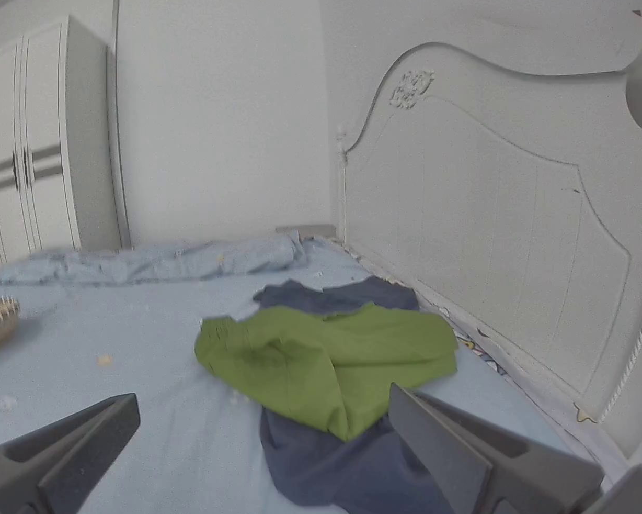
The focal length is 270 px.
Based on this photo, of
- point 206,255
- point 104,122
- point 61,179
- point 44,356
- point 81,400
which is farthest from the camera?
point 104,122

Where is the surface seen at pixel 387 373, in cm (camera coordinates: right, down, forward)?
(9.9, 16.3, 37.2)

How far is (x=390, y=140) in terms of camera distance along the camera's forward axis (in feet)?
2.70

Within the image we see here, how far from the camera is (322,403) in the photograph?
0.29 meters

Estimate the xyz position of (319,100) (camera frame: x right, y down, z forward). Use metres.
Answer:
(0.029, -1.100, 1.789)

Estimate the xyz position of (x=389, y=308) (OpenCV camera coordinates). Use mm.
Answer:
(167, 121, 653)

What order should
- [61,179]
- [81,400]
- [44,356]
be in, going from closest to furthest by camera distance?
1. [81,400]
2. [44,356]
3. [61,179]

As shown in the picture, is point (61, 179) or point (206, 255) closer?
point (206, 255)

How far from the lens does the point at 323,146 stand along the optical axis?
1.88 metres

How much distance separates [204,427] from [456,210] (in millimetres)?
612

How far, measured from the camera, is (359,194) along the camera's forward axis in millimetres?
1149

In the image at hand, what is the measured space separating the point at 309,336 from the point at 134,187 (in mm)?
1952

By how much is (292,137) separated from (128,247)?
1452 mm

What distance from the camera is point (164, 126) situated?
5.207ft

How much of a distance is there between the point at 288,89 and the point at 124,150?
1269mm

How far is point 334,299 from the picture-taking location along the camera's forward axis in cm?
67.8

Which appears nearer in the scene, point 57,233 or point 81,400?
point 81,400

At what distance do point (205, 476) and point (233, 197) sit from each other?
179.6 cm

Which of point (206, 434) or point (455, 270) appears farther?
point (455, 270)

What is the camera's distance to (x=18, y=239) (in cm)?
104.8

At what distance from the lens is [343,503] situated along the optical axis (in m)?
0.21

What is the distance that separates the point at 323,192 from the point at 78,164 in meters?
1.65

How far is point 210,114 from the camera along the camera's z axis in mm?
1646
